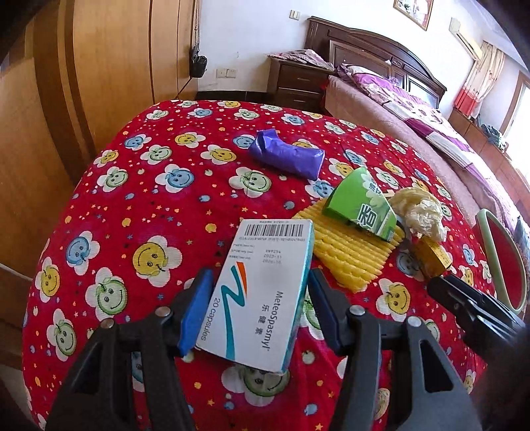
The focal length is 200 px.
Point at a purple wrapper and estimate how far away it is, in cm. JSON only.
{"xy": [304, 162], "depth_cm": 19.3}
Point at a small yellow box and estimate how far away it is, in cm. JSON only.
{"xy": [435, 261], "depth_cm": 13.2}
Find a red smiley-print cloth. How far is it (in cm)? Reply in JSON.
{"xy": [170, 184], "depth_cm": 17.7}
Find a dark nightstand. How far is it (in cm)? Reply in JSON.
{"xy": [295, 84], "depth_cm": 131.7}
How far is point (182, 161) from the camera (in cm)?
19.9
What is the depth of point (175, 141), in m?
0.223
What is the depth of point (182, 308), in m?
0.077
